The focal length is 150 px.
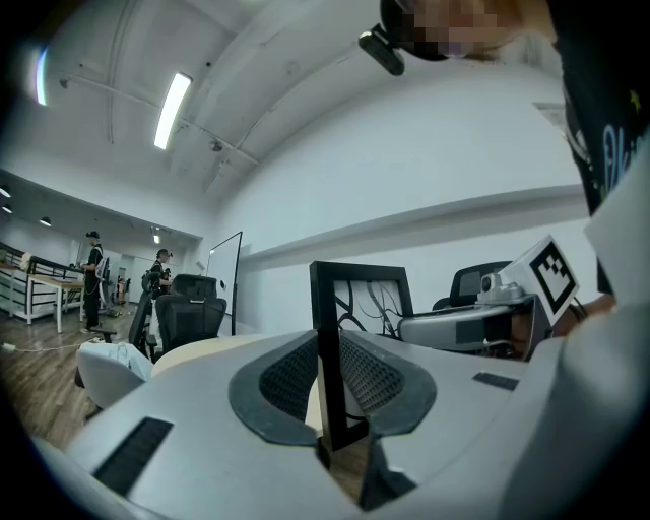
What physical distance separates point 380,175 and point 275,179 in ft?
4.20

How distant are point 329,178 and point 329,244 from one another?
53.9 cm

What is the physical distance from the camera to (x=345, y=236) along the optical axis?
1102 millimetres

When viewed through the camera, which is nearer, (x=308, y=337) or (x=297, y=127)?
(x=308, y=337)

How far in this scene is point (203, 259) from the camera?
8.631ft

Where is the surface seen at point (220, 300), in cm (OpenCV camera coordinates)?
(-79.4, 31.7, 100.7)

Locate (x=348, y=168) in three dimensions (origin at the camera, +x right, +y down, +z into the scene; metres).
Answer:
(0.174, -0.691, 1.067)

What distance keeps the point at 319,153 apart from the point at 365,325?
160.5 cm

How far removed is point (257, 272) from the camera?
1.70 meters

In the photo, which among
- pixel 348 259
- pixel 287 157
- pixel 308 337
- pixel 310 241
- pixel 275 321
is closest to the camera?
pixel 308 337

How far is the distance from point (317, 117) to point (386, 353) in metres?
2.36

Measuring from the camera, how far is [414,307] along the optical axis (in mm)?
769

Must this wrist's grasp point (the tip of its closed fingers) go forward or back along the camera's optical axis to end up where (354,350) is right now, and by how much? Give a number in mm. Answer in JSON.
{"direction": "back", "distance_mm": 24}

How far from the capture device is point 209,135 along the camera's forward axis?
1480 millimetres

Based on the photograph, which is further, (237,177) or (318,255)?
(237,177)

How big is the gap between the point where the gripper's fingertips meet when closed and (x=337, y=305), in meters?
0.02

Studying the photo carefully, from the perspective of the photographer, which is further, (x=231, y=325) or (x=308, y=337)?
(x=231, y=325)

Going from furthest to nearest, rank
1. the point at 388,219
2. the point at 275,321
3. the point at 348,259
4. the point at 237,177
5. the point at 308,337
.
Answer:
the point at 237,177, the point at 275,321, the point at 348,259, the point at 388,219, the point at 308,337

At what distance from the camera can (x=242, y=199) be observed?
7.024ft

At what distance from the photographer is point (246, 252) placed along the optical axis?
1642 mm

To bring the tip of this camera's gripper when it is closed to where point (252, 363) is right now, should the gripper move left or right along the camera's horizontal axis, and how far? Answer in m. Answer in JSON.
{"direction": "left", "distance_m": 0.045}

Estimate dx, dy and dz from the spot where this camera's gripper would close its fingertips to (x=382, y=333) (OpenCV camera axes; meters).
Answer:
(0.044, 0.016, 0.018)

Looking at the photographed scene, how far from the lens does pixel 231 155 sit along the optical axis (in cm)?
190.9

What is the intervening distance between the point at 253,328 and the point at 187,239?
2.92 meters

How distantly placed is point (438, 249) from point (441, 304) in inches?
12.53

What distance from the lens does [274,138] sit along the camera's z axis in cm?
178.6

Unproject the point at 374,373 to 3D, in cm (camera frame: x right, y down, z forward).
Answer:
(2.5, 6.1, 6.8)
